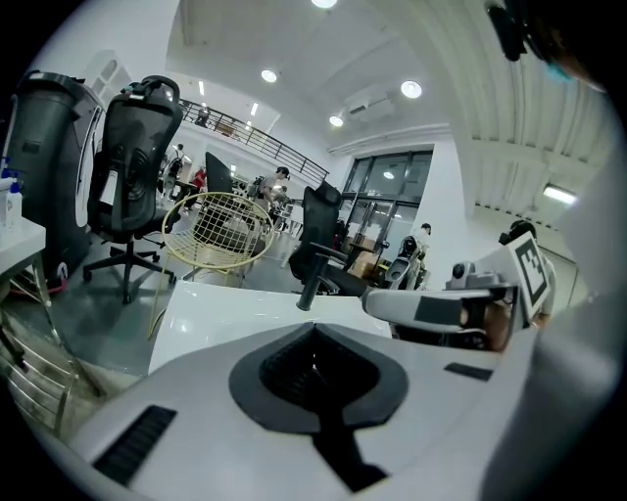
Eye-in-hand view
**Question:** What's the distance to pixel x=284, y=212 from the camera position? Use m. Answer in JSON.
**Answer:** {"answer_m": 2.812}

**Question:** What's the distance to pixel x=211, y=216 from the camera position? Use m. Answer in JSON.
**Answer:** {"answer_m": 0.760}

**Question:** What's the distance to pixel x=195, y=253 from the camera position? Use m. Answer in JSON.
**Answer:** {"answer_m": 0.659}

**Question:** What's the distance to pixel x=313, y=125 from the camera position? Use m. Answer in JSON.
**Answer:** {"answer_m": 5.063}

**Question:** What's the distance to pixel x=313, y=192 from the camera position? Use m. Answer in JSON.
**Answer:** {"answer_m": 1.109}

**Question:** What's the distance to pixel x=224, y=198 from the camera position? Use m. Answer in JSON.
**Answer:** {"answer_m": 0.806}

